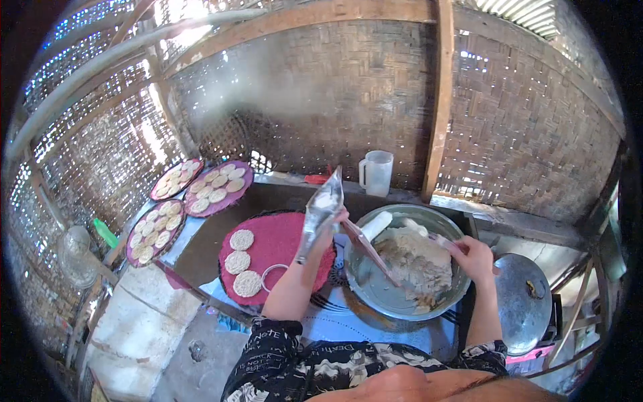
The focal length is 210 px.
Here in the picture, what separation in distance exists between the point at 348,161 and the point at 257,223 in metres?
0.48

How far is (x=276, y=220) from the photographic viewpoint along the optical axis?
668mm

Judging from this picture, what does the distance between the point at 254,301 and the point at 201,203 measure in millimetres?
474

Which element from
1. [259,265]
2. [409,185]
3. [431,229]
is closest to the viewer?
[259,265]

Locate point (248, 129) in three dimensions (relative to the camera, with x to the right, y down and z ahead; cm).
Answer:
(-36.1, -36.0, 93.2)

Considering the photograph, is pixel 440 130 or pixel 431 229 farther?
pixel 431 229

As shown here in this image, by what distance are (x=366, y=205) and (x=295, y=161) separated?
41.3 centimetres

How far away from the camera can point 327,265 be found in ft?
1.66

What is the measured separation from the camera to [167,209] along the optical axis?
0.73 m

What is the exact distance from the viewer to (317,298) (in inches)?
25.91

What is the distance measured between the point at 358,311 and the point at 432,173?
0.55 metres

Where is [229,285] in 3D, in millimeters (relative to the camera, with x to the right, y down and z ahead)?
(-256, 231, 496)

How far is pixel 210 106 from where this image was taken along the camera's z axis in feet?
3.06

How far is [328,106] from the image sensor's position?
0.73 meters

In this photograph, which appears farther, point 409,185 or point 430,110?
point 409,185

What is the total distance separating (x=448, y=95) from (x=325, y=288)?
753mm

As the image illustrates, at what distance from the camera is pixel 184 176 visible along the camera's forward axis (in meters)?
0.93

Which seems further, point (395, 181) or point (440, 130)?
point (395, 181)

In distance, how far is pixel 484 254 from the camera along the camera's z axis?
0.30 metres

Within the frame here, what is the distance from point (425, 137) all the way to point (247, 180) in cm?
71.9

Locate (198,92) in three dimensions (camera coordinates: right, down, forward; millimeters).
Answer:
(-705, -627, 892)

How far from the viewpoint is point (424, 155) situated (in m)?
0.72

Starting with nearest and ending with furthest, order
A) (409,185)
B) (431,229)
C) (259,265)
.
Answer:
(259,265), (431,229), (409,185)
